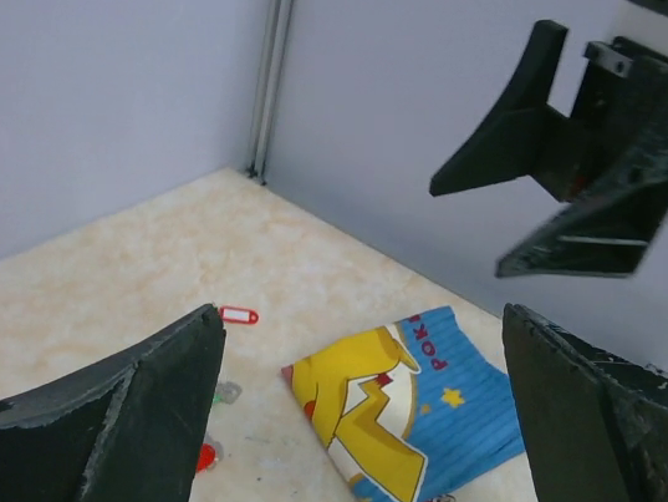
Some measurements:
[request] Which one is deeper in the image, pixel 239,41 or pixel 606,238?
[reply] Pixel 239,41
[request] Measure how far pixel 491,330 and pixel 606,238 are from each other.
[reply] Approx. 457 mm
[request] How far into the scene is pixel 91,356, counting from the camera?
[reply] Approx. 502 mm
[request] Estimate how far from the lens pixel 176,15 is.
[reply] Approx. 619 mm
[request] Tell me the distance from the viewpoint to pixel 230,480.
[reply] Approx. 433 mm
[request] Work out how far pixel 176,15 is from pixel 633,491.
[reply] Approx. 684 mm
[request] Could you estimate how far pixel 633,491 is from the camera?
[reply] Approx. 74 mm
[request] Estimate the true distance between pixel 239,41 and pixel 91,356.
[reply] Approx. 493 mm
